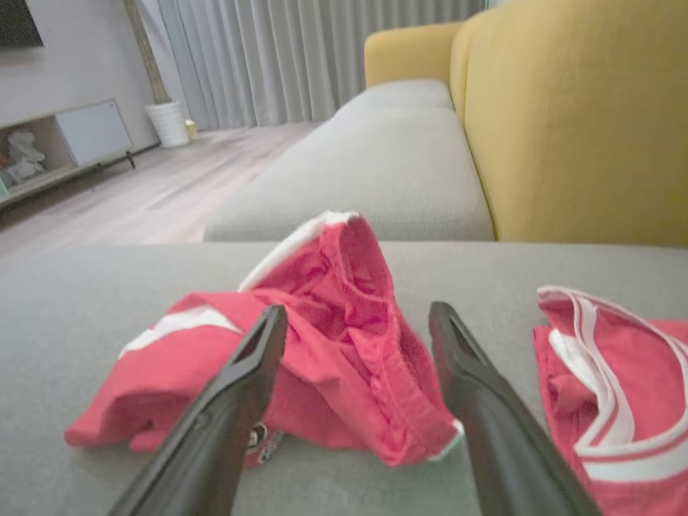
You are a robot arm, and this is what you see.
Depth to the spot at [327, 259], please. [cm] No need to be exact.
28 centimeters
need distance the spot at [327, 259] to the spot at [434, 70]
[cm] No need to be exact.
270 centimeters
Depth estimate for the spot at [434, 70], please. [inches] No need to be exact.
100 inches
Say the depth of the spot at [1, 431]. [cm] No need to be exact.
26 centimeters
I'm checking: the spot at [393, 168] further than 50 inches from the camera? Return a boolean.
false
